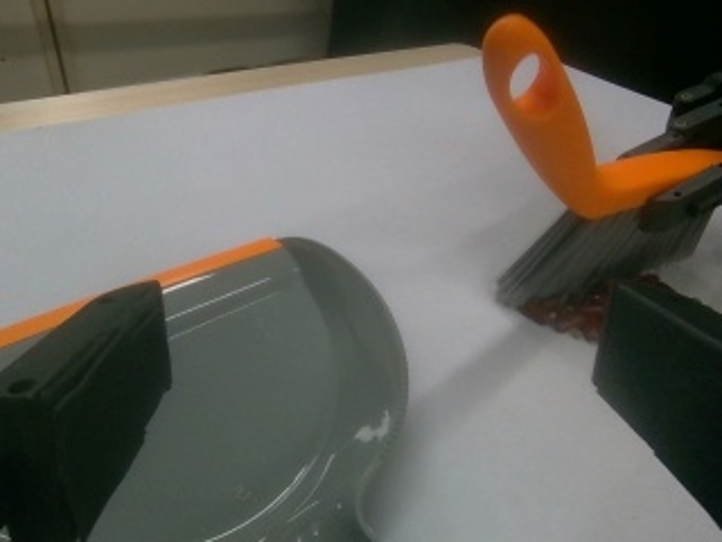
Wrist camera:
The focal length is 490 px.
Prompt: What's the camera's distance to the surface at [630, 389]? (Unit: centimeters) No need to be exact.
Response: Approx. 8 cm.

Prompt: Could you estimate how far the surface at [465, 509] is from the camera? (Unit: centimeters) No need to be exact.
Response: Approx. 17 cm.

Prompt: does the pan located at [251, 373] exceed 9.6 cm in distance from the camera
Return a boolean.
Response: True

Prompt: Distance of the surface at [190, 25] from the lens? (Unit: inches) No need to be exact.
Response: Approx. 56 in.

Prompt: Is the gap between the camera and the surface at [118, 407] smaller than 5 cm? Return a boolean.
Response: False

